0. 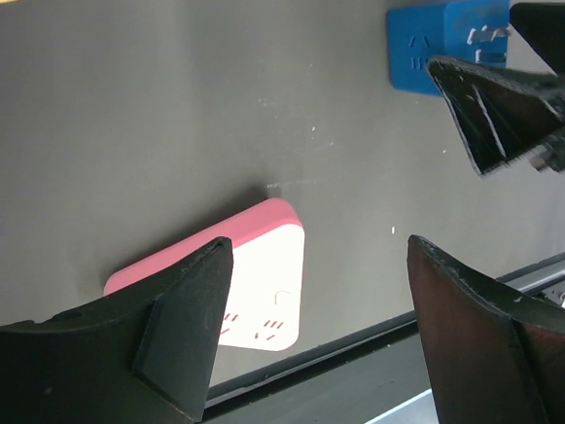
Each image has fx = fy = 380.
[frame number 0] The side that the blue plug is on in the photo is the right.
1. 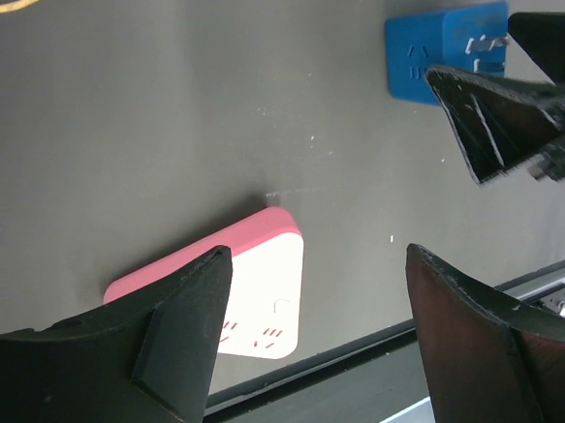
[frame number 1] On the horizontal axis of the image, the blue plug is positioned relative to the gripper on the right.
